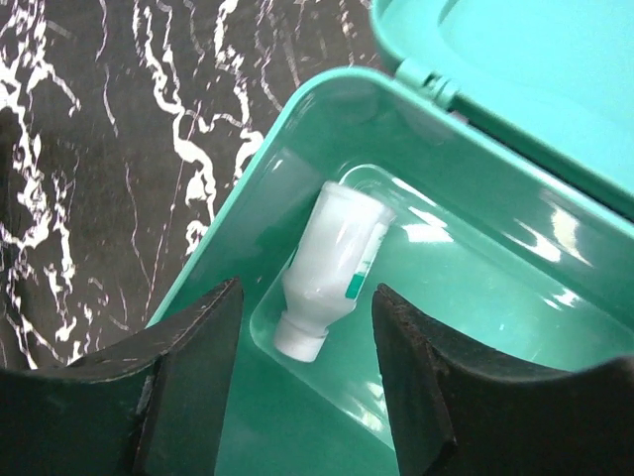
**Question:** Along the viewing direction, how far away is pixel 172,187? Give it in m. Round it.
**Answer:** 0.27 meters

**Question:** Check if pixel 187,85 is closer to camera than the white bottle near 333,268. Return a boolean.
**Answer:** false

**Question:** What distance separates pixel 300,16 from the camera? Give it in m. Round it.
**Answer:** 0.26 meters

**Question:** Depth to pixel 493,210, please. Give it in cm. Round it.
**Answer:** 19 centimeters

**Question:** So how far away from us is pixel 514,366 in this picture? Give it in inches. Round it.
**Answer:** 3 inches

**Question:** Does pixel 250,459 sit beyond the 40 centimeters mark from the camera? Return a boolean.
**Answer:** false

